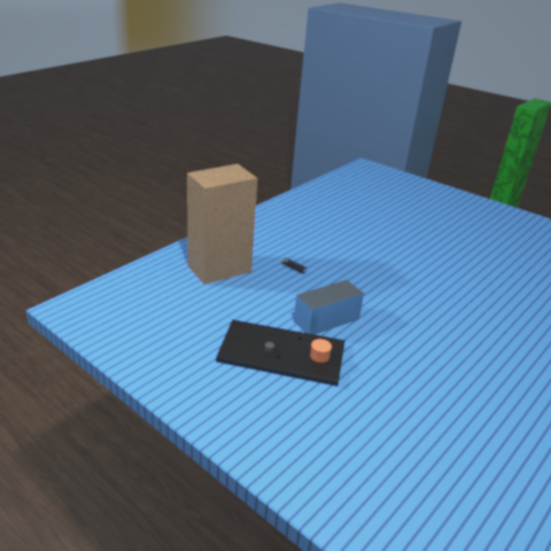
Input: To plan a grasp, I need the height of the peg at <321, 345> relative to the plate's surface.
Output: 2.0 cm.
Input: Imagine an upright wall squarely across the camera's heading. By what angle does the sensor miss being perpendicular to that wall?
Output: 58 degrees.
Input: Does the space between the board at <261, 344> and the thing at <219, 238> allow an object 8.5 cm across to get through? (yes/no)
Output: Yes.
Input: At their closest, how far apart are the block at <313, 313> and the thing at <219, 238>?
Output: 15.9 cm.
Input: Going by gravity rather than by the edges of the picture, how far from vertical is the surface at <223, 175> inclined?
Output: 90 degrees.
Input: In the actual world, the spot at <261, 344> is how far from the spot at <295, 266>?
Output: 24.1 cm.
